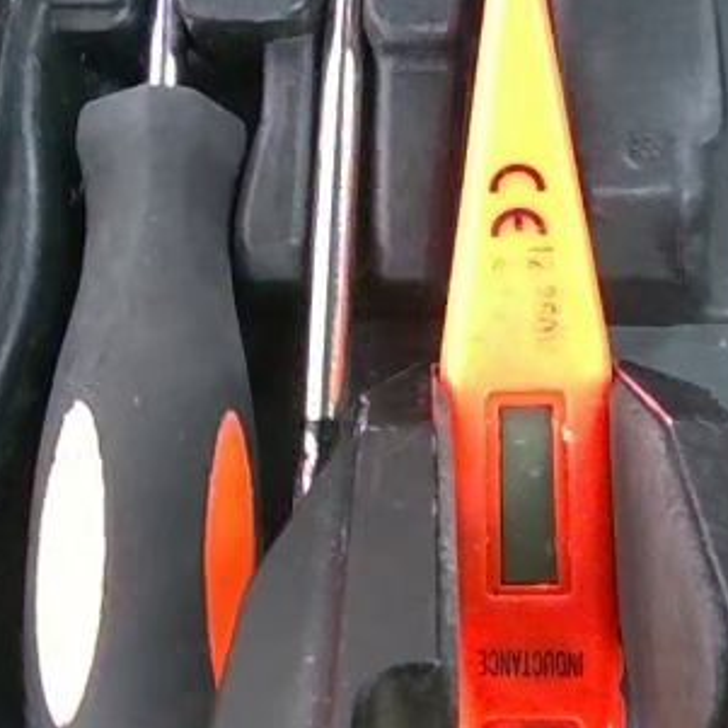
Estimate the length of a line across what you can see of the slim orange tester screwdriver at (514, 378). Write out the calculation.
Real span: about 1.6 cm
Opposite edges: (441, 380), (610, 377)
Span in the image = sqrt((610 - 441)^2 + (380 - 377)^2) = 169 px
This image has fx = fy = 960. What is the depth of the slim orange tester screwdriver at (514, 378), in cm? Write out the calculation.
Distance = focal length * real span / span in the image = 960 * 1.6 / 169 = 9.1 cm
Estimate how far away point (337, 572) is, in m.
0.067
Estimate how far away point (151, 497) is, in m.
0.097
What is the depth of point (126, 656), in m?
0.093
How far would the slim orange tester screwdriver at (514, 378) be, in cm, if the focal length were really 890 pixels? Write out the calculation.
Distance = focal length * real span / span in the image = 890 * 1.6 / 169 = 8.4 cm
